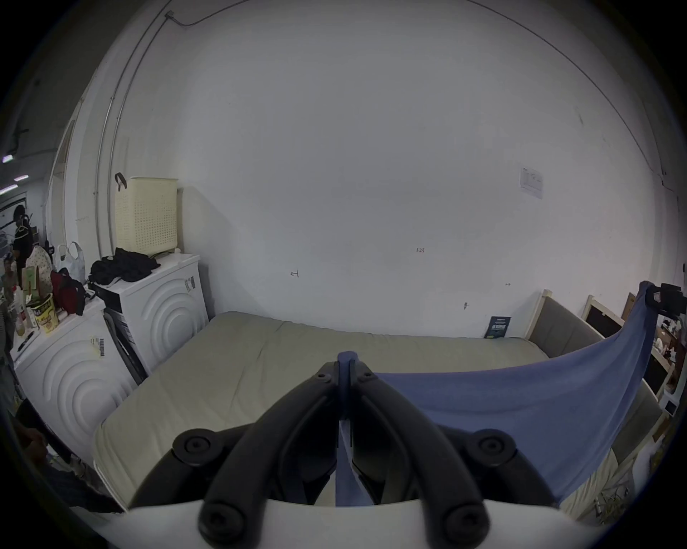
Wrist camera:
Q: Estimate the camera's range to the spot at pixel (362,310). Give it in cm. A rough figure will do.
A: Depth: 110 centimetres.
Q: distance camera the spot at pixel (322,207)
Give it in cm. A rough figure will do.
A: Looks like 97 centimetres.
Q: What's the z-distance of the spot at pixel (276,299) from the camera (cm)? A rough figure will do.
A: The camera is 115 centimetres from the spot at pixel (276,299).
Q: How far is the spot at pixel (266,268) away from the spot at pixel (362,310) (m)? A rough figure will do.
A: The distance is about 0.59 metres.
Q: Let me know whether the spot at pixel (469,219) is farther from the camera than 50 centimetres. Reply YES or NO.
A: YES
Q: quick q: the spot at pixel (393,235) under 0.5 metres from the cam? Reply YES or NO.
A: NO
